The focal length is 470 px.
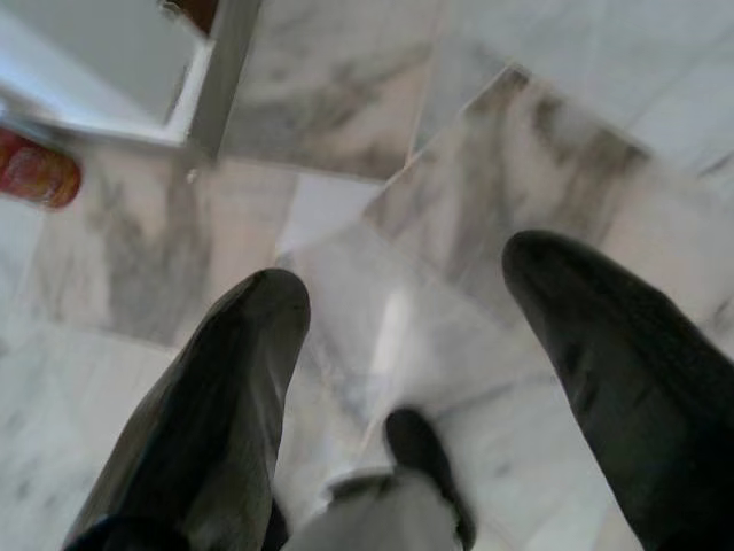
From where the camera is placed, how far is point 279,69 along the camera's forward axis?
748 mm

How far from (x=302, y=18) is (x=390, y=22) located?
152mm

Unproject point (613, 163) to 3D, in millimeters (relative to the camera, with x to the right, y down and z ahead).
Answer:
(332, -144, 623)

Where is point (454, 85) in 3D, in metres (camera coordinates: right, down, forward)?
(0.129, -0.271, 0.681)

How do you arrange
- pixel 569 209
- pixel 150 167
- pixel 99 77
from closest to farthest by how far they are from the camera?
1. pixel 99 77
2. pixel 569 209
3. pixel 150 167

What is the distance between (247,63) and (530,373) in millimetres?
647

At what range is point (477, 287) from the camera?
63.2 cm

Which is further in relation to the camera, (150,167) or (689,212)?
(150,167)

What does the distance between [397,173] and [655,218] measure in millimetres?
349

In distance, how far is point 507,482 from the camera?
0.59 m

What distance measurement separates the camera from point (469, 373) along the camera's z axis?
61.8cm

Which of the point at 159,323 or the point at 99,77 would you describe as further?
the point at 159,323

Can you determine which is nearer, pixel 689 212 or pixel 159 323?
pixel 689 212

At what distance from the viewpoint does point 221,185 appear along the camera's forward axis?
730 mm

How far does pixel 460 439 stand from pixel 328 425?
0.18 meters

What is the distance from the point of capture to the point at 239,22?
0.73 metres

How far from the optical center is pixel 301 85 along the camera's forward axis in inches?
28.89

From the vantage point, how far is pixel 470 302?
0.63 m

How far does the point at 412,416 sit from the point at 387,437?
44 mm

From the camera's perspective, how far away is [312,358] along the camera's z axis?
66.2 centimetres

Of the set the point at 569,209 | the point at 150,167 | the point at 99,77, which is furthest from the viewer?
the point at 150,167

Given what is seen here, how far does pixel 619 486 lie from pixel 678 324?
2.9cm

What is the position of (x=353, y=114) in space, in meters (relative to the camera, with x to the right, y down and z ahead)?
(-0.020, -0.237, 0.705)
